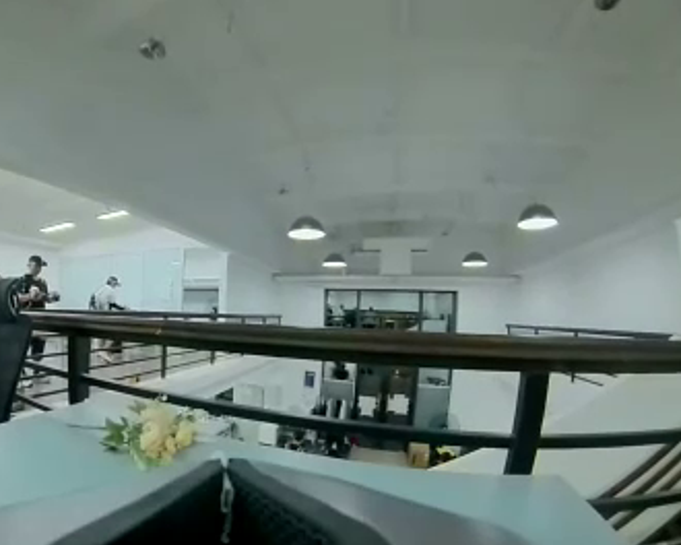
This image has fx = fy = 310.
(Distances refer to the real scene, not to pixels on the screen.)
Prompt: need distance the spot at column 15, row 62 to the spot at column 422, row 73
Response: ~11.8 ft

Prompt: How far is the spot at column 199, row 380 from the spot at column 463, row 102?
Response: Looks like 15.3 ft.

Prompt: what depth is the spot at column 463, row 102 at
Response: Roughly 11.3 ft from the viewpoint.

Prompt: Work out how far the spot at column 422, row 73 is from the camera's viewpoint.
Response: Roughly 10.1 ft from the viewpoint.

